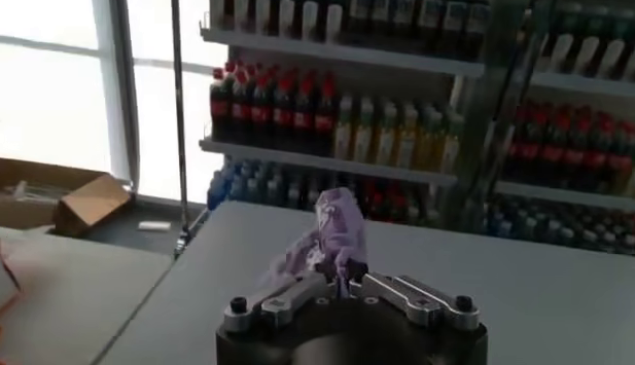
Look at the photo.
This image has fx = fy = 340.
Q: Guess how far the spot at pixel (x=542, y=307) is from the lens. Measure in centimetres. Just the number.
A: 49.4
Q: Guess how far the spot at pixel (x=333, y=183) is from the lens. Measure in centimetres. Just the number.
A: 133.8
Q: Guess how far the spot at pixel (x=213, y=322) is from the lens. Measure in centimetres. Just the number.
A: 41.0
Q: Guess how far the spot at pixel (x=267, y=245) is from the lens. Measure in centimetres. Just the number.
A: 56.2
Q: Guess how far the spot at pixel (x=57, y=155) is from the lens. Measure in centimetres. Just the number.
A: 201.1
